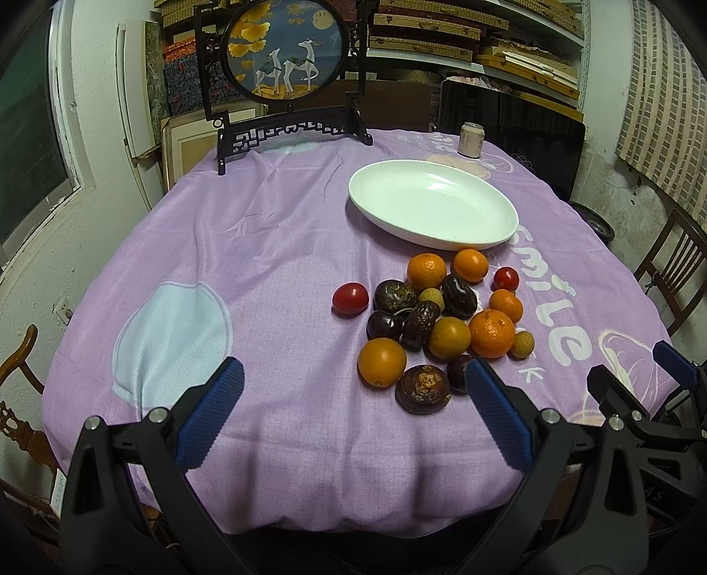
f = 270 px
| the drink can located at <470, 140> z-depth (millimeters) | 584 |
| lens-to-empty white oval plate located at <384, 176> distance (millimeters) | 432 |
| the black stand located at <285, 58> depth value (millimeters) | 449 |
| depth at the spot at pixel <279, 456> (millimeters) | 148 |
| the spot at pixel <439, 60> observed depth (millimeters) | 977 |
